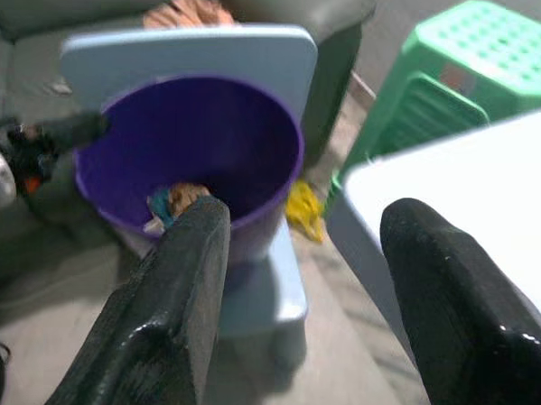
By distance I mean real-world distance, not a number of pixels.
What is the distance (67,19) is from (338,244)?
1.005 meters

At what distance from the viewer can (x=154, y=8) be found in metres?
0.963

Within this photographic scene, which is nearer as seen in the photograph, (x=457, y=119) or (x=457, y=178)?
(x=457, y=178)

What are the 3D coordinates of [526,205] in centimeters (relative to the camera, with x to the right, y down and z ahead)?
(15.6, 0.2, 21.8)

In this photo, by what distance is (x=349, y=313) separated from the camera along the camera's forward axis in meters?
0.942

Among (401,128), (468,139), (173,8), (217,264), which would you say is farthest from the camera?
(173,8)

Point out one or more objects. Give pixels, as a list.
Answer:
- bin [211, 134]

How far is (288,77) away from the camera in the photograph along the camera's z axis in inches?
22.62

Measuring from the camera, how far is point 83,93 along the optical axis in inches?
20.93

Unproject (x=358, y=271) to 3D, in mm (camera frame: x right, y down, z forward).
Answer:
(53, 41, 219)

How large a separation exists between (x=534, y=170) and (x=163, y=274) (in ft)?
0.860

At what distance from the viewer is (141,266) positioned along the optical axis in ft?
0.226

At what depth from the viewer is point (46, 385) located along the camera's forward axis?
0.836 m

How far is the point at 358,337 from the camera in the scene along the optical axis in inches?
35.87

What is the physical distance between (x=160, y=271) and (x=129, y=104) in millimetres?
502

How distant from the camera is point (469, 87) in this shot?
0.606 meters

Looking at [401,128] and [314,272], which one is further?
[314,272]

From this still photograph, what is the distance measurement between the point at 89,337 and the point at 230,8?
3.247ft
